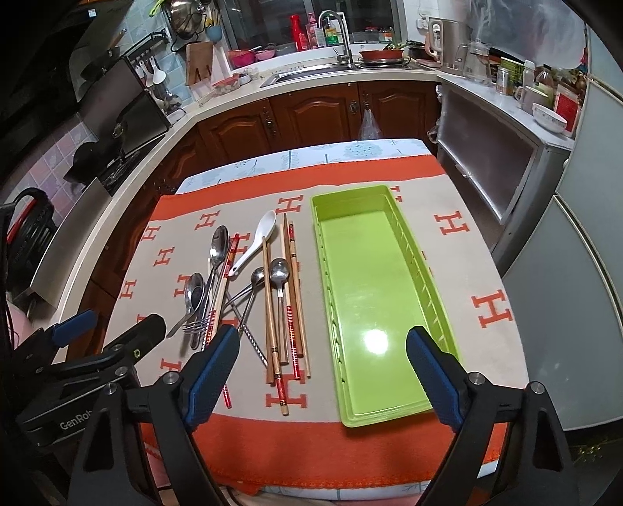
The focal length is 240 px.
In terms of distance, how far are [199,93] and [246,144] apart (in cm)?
45.7

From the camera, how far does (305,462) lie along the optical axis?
0.610ft

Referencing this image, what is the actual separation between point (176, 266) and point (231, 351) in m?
0.361

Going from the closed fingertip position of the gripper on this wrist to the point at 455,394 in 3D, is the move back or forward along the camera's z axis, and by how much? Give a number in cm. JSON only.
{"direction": "back", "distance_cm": 6.6}

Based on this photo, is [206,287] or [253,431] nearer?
[253,431]

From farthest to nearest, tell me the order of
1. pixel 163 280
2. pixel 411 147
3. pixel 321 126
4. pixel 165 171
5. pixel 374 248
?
pixel 321 126 > pixel 165 171 > pixel 411 147 > pixel 163 280 > pixel 374 248

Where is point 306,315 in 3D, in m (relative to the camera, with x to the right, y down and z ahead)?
(-0.019, 0.058, 0.286)

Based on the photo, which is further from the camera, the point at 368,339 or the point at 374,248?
the point at 374,248

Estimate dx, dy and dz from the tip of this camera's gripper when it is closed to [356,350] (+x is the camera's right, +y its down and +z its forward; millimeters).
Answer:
(37, 55, 122)

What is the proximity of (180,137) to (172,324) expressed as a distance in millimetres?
789

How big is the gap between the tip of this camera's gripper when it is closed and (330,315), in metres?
0.118

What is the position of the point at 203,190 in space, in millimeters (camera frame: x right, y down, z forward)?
(-287, -184, 504)

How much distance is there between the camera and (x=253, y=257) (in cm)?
35.5

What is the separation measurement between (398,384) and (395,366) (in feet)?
0.070

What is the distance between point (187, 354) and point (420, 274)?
32.0 centimetres

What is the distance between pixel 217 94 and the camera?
0.958 meters

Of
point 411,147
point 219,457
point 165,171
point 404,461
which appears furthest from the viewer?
point 165,171

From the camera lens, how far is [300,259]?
0.337 m

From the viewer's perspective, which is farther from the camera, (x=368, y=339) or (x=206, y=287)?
(x=206, y=287)

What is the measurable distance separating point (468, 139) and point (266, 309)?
891mm

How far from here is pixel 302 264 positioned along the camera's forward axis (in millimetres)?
331

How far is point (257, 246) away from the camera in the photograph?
0.358 metres

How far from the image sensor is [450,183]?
37.4 cm

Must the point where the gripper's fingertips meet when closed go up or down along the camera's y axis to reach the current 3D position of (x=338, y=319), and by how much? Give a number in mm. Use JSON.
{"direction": "down", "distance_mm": 25}

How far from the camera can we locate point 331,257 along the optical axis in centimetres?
32.8

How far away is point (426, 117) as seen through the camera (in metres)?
0.869

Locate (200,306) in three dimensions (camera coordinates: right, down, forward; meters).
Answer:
(-0.179, 0.057, 0.316)
